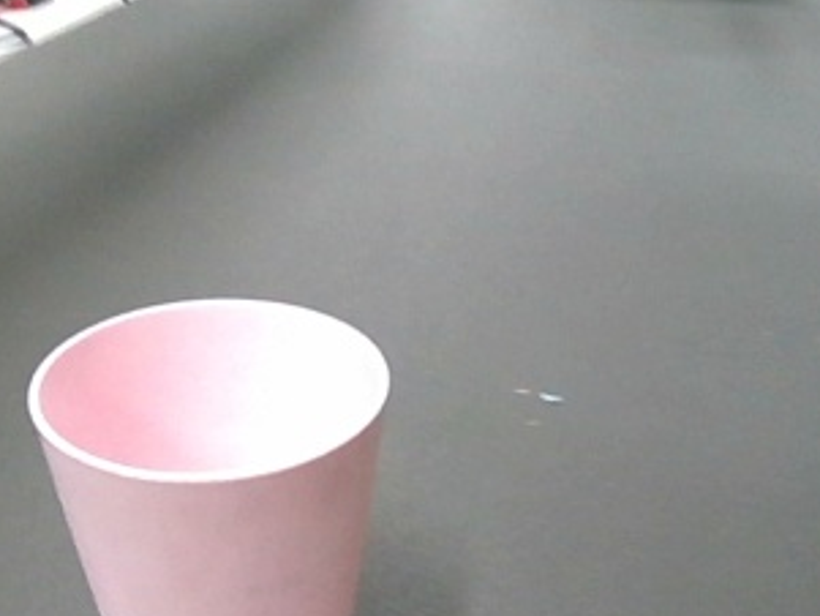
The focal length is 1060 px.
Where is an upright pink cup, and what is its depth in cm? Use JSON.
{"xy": [213, 500], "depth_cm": 20.2}
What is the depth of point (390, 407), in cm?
37.6
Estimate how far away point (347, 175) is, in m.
0.58
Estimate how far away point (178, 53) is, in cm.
80.9
